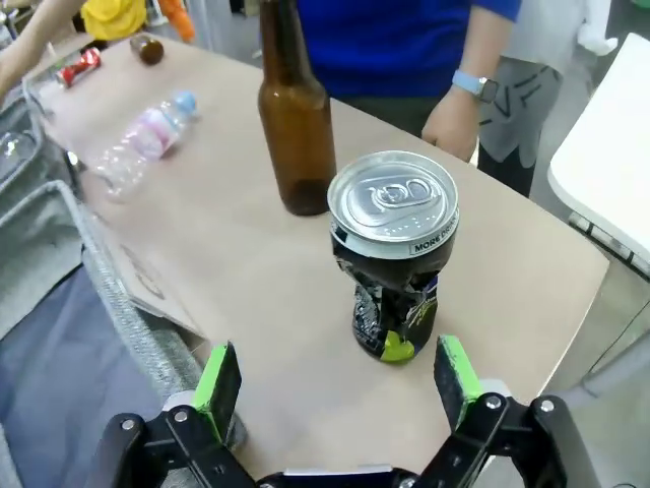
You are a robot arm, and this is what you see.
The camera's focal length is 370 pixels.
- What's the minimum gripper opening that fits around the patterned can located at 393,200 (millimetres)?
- Approximately 48 mm
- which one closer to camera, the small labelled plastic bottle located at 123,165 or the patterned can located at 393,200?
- The patterned can
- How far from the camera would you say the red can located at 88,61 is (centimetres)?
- Approximately 68.3 cm
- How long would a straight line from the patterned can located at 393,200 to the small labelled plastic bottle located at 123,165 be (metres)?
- Approximately 0.333 m
